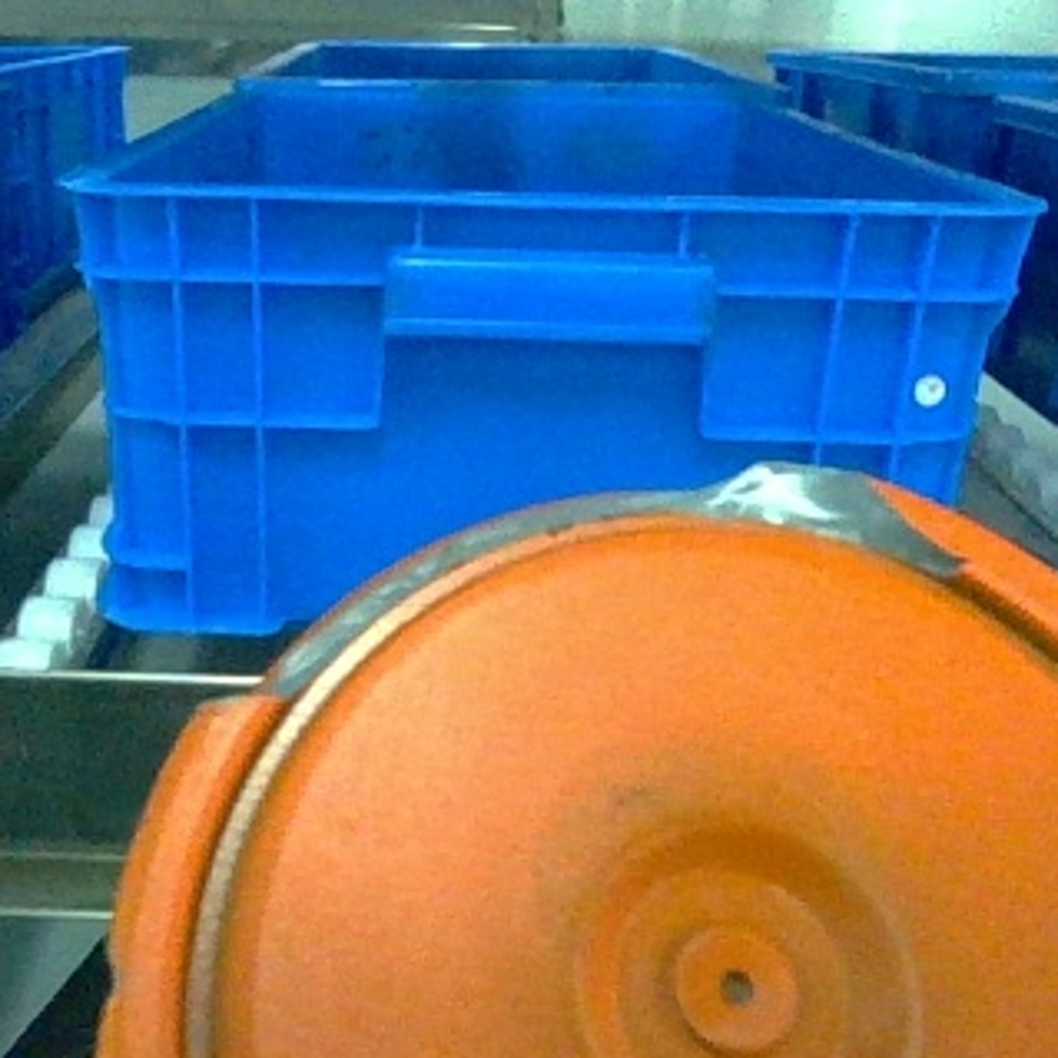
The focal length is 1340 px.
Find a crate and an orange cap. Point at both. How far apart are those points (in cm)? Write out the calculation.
Crate: at (406, 310), depth ≈ 42.3 cm
Orange cap: at (721, 887), depth ≈ 7.7 cm
Offset in the image plane ≈ 8.9 cm
Depth offset = 42.3 − 7.7 = 34.6 cm
Total distance = √(offset in the image plane² + depth offset²) = √(8.9² + 34.6²) = 35.7 cm
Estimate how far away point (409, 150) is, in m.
0.824
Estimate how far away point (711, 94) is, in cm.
81.8
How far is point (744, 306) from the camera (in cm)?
43.5
